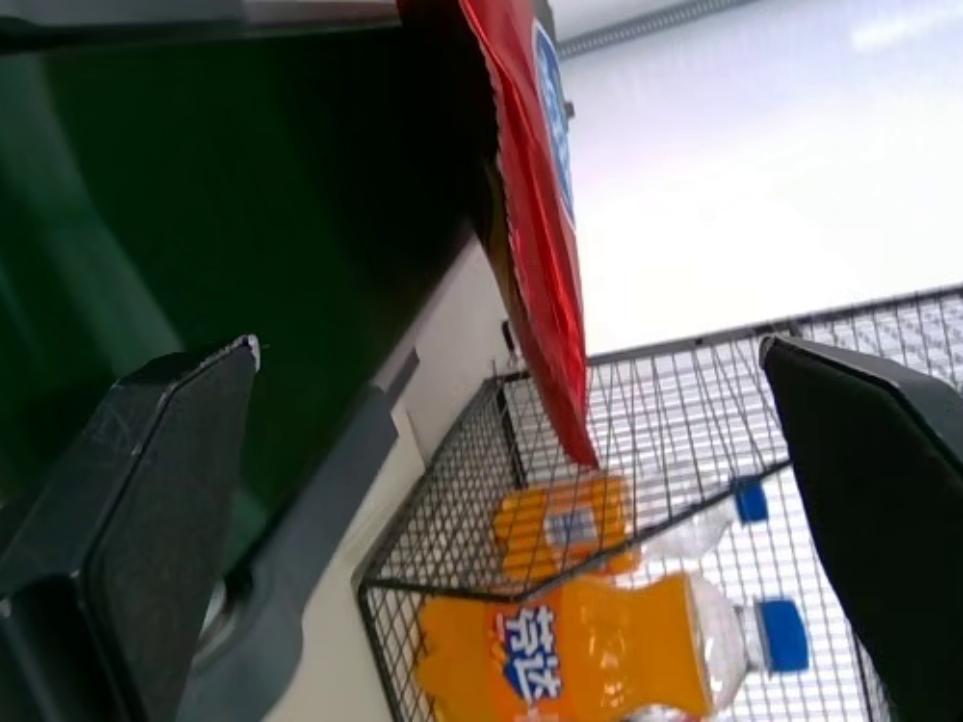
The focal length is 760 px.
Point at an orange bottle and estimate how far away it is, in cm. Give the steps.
Location: (590, 653)
Edges: (418, 658), (806, 643)
Size in pixels = √((806 - 418)² + (658 - 643)²) = 388 px
Real size ≈ 16.4 cm
Distance = focal length · real size / size in pixels = 760 · 16.4 / 388 = 32.1 cm
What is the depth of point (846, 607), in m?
0.085
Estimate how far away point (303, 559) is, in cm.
11.4
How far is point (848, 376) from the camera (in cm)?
8.4
